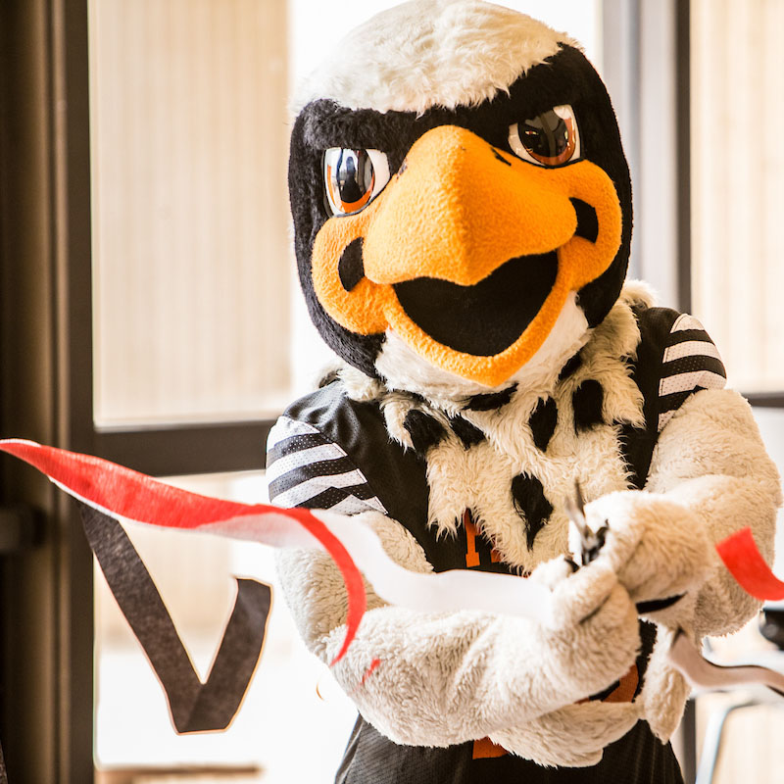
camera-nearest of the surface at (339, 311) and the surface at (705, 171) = the surface at (339, 311)
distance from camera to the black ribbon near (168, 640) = 158 centimetres
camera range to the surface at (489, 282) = 163 centimetres
